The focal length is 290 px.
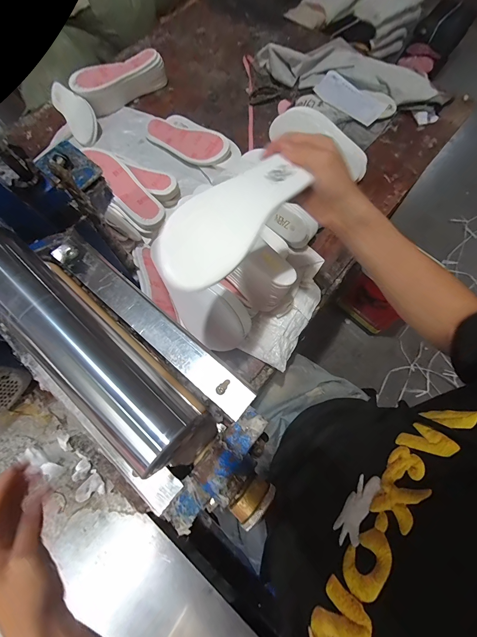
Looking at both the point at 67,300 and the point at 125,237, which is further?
the point at 125,237

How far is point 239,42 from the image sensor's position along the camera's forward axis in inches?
33.06

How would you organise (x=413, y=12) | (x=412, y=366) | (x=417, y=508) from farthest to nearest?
(x=413, y=12), (x=412, y=366), (x=417, y=508)

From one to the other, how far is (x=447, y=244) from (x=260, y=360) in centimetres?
155.7

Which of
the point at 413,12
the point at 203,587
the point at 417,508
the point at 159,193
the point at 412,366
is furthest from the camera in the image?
the point at 413,12

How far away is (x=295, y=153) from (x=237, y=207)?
100 mm

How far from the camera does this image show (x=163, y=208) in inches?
20.96

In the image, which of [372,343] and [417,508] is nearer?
[417,508]

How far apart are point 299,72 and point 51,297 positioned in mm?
895

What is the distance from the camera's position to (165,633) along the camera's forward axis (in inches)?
16.43

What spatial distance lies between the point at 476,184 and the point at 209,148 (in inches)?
72.77

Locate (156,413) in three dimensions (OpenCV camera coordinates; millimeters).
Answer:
(-56, 65, 196)

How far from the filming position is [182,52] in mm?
828

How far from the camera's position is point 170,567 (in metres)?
0.446

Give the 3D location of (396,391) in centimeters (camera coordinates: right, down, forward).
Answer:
(68.5, 31.6, 124.7)

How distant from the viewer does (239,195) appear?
1.034 feet

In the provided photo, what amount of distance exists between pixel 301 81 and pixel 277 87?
0.247 feet

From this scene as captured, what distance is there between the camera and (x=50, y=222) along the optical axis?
31.9 centimetres

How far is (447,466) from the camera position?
213 mm

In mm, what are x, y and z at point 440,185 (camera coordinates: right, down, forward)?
(1250, -822, 1777)

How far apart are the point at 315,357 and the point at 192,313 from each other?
947 mm

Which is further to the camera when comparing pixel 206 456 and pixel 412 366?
pixel 412 366

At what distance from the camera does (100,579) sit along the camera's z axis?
43.3cm
